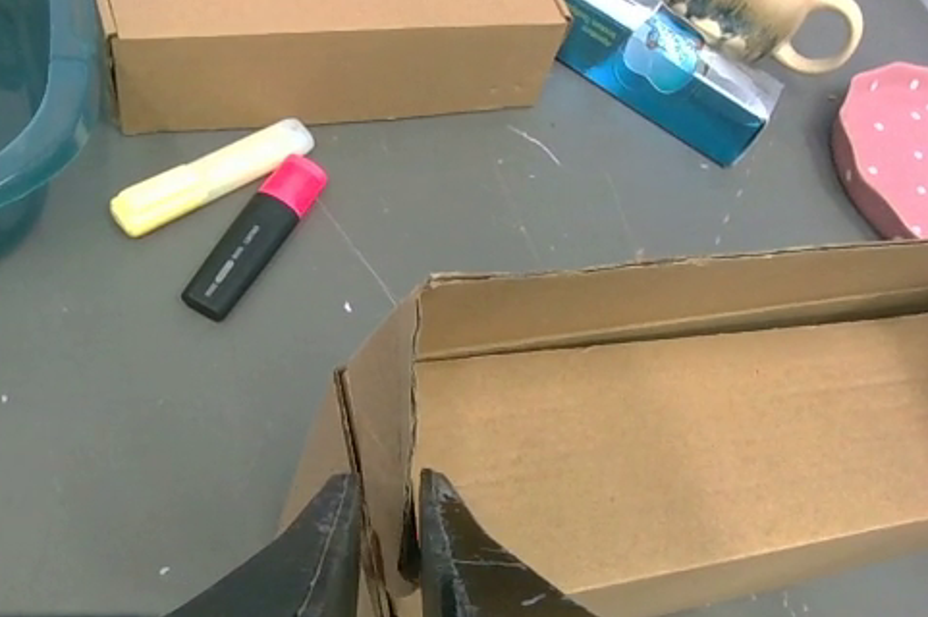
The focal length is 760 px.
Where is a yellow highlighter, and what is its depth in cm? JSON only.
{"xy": [168, 195], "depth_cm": 37.9}
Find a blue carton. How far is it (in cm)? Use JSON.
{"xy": [627, 45], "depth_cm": 48.9}
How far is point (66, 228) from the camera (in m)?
0.376
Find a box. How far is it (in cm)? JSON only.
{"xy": [238, 27], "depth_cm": 37.7}
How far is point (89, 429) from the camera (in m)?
0.337
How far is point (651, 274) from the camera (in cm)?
16.6
